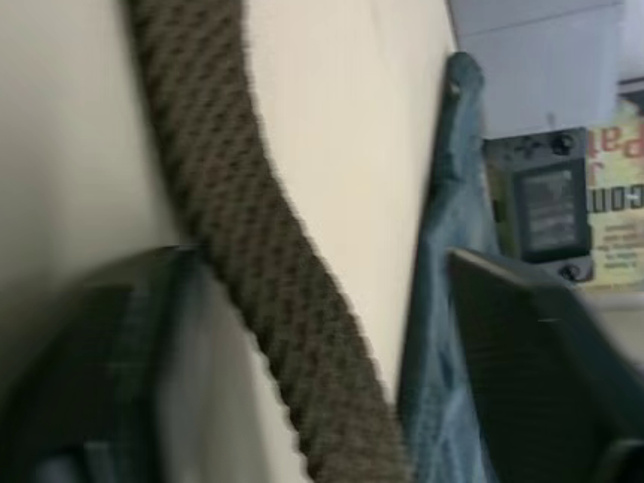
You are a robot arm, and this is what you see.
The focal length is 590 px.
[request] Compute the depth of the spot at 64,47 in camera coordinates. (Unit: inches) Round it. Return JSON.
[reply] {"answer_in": 3}
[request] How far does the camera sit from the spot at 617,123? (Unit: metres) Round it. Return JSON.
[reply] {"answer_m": 0.73}
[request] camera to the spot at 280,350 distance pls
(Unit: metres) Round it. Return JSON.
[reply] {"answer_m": 0.09}
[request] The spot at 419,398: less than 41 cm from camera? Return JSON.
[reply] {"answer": true}
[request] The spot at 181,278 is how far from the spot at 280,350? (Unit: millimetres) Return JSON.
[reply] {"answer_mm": 24}
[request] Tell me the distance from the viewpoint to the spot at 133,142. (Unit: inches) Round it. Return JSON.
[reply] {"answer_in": 3}
